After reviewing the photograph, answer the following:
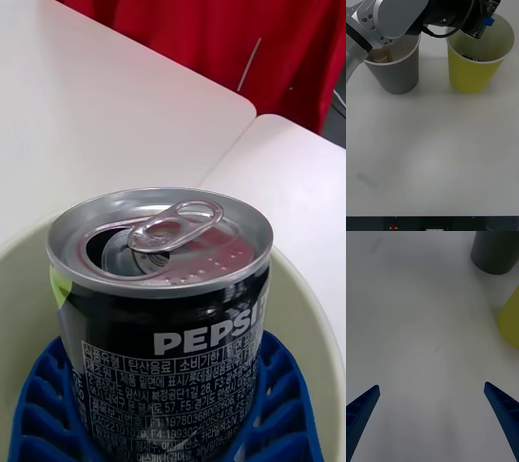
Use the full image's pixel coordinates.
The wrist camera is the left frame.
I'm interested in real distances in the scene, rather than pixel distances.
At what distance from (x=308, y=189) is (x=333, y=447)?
0.433 meters

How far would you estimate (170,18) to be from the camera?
0.632 metres

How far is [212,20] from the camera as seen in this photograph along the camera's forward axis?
0.609 m

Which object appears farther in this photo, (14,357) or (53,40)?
(53,40)

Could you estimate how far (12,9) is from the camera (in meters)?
0.718

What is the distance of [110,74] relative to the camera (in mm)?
647

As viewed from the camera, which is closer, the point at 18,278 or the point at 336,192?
the point at 18,278

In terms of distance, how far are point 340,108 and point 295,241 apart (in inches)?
70.40

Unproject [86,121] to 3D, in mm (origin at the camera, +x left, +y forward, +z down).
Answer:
(137, 580, -172)

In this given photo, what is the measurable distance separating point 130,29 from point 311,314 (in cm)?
66.5

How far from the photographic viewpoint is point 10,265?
0.710 feet

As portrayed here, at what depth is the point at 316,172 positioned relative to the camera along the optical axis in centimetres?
58.0

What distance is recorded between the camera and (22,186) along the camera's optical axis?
505mm

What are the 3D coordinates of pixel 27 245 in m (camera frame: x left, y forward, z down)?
(0.086, 0.221, 0.008)

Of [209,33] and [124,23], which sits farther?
[124,23]

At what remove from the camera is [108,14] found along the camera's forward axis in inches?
28.18

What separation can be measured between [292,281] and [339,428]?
7.7 centimetres
